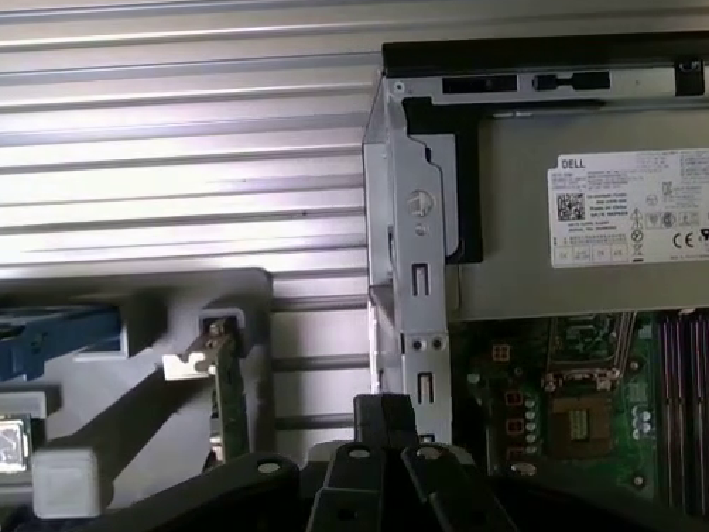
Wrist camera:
Q1. ok so the point at (664, 76) and the point at (636, 9), which one is further away from the camera in this shot
A1. The point at (636, 9).

Q2. From the viewpoint of this shot, is the point at (3, 486) under 900 mm away?
A2. Yes.

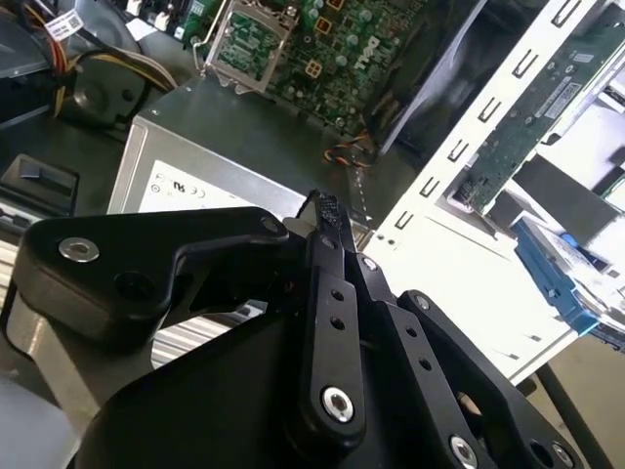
Q3. ok so the point at (454, 194) and the point at (32, 362), which one is further away from the camera in this shot
A3. The point at (454, 194).

Q4. From the viewpoint of this shot, is the point at (558, 93) under 600 mm away?
A4. Yes.

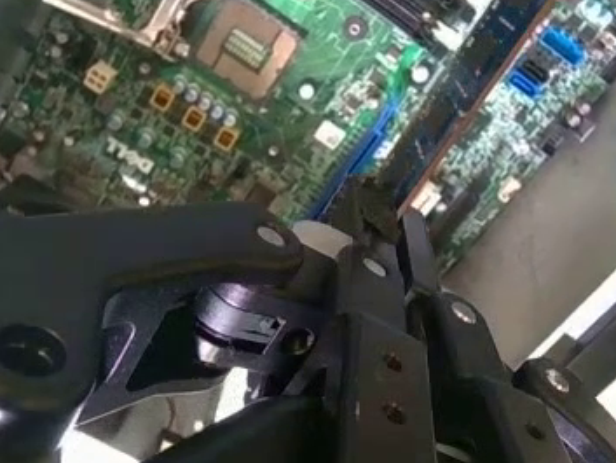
Q5. ok so the point at (269, 217) and the point at (273, 180), which one is further away from the camera in this shot
A5. The point at (273, 180).

Q6. From the viewpoint of this shot, is the point at (526, 82) under 500 mm away?
A6. Yes.

